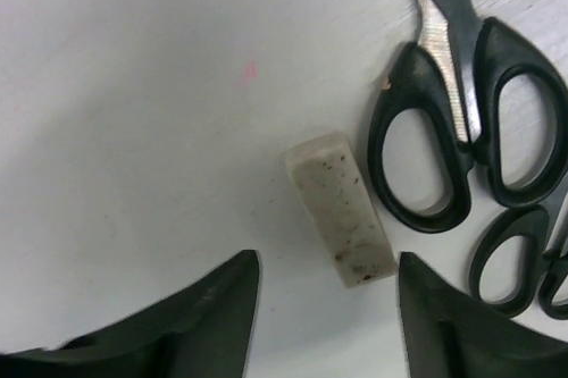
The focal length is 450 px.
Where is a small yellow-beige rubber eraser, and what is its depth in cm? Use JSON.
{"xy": [322, 165], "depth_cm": 13.5}
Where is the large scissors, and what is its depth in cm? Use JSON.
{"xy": [450, 74], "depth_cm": 12.7}
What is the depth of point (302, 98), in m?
0.132
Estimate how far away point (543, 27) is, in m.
0.125
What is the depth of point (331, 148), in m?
0.134
